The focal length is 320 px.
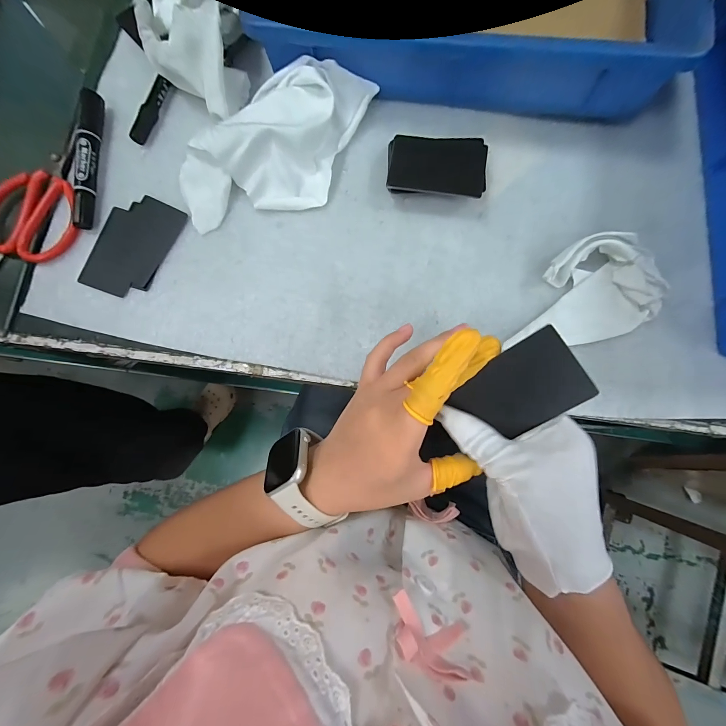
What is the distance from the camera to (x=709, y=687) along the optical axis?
2.471 feet

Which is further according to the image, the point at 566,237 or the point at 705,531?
the point at 705,531

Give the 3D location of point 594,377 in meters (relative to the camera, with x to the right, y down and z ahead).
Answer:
(0.204, 0.013, 0.280)

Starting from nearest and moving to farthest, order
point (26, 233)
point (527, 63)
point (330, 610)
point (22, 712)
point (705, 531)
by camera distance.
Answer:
point (22, 712) < point (330, 610) < point (527, 63) < point (26, 233) < point (705, 531)

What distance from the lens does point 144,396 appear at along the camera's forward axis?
3.290 feet

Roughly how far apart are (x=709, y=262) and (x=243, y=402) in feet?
3.464

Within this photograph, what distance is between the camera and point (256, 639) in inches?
6.00

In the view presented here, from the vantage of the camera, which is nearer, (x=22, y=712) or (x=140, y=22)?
(x=22, y=712)

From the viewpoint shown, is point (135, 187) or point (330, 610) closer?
point (330, 610)

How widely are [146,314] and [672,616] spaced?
4.800ft

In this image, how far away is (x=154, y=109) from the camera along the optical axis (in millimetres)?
322

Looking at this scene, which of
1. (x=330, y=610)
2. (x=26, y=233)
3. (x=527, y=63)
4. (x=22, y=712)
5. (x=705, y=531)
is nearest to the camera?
(x=22, y=712)

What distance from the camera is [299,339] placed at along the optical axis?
0.962 ft

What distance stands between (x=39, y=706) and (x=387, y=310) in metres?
0.287

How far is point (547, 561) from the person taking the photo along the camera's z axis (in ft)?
0.605

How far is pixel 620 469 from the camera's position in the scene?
3.183 ft

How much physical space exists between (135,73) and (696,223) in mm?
588

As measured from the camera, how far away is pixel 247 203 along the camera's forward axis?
31.4cm

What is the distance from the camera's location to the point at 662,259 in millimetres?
282

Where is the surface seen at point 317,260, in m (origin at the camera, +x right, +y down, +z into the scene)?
(-0.044, -0.098, 0.304)

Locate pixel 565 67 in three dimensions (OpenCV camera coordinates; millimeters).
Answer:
(166, -242, 260)

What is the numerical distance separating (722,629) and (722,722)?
0.883ft

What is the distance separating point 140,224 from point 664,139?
0.513m
